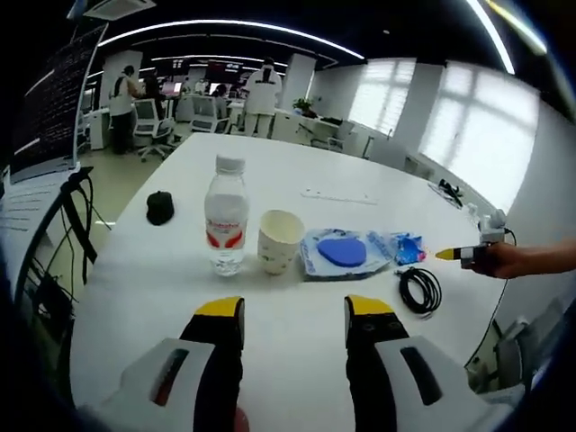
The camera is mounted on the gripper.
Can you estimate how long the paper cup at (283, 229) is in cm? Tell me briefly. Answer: Roughly 9.7 cm at its longest.
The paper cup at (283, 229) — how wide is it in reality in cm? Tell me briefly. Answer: About 5.6 cm, judging by the image.
